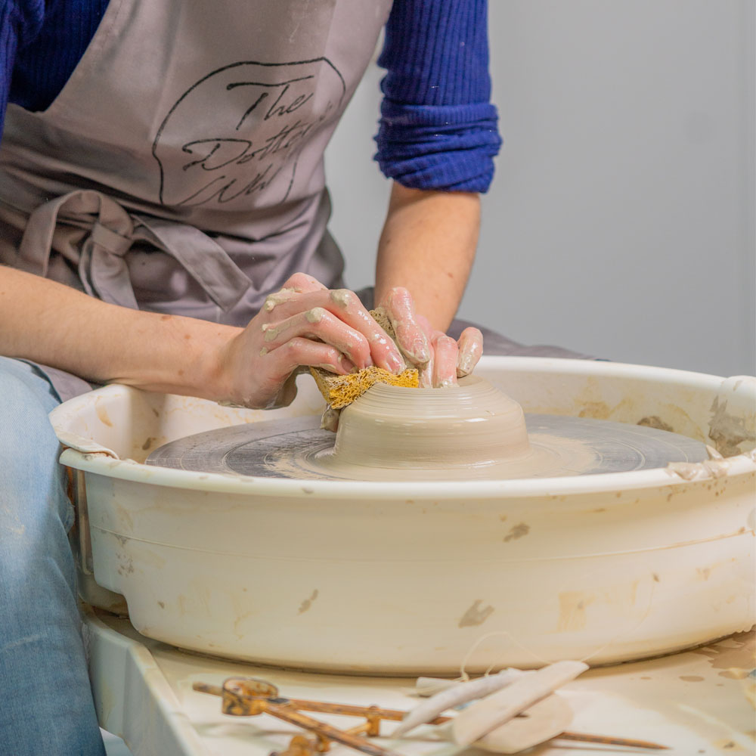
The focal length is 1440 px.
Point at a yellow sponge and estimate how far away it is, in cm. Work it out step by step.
Pixel: (364, 377)
Opposite edges: (323, 396), (413, 367)
Size in the image = sqrt((413 - 323)**2 + (396 - 367)**2) = 95 px
Actual size ~ 5.5 cm
Distance from the camera = focal length * actual size / size in the image = 1440 * 5.5 / 95 = 83.4 cm
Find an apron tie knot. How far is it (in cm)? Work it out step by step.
Pixel: (111, 242)
Opposite edges: (27, 226), (249, 280)
Size in the image = sqrt((249 - 27)**2 + (280 - 226)**2) = 228 px
Actual size ~ 16.0 cm
Distance from the camera = focal length * actual size / size in the image = 1440 * 16.0 / 228 = 101.1 cm
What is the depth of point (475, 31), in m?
1.11
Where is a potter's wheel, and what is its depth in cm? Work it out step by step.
Pixel: (317, 450)
Opposite edges: (147, 461), (702, 450)
Size in the image = sqrt((702 - 147)**2 + (461 - 450)**2) = 555 px
Actual size ~ 33.2 cm
Distance from the camera = focal length * actual size / size in the image = 1440 * 33.2 / 555 = 86.1 cm
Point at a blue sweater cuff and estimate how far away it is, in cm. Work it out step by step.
Pixel: (438, 146)
Opposite edges: (375, 138), (497, 150)
Size in the image = sqrt((497 - 375)**2 + (150 - 138)**2) = 123 px
Actual size ~ 9.6 cm
Distance from the camera = focal length * actual size / size in the image = 1440 * 9.6 / 123 = 112.4 cm
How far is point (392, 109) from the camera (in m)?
1.13
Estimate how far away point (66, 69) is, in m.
0.94
